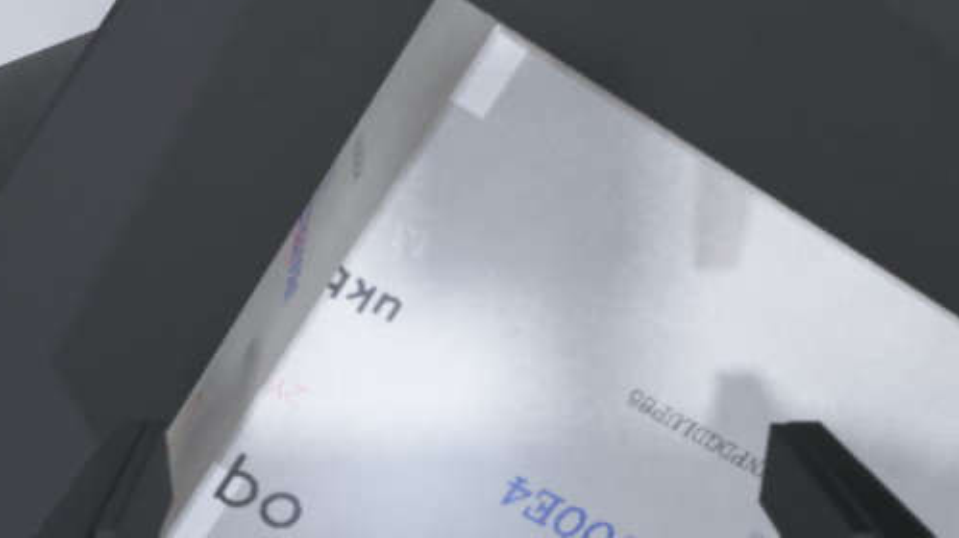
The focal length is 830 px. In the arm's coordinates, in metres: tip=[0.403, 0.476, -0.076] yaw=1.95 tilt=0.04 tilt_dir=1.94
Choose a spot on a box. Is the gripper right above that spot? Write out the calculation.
Box: pixel (560, 333)
Spot straight below the gripper: (443, 359)
Error right in the image ≈ 0.016 m
Error up in the image ≈ 0.003 m
Image right, in the arm's axes = (cos(yaw), sin(yaw)) = (cos(1.95), sin(1.95)) = (-0.370, 0.929)
Image up, in the arm's axes = (-sin(yaw), cos(yaw)) = (-0.929, -0.370)
Move = error right × image right + error up × image up = 0.016 × (-0.370, 0.929) + 0.003 × (-0.929, -0.370) = (-0.009, 0.014) m
Goal = tip + move = (0.403, 0.476) + (-0.009, 0.014) = (0.394, 0.490) m
Length of the move = √((-0.009)² + 0.014²) = 0.017 m
Lined up (within 0.02 m)? 0.017 < 0.02, so yes
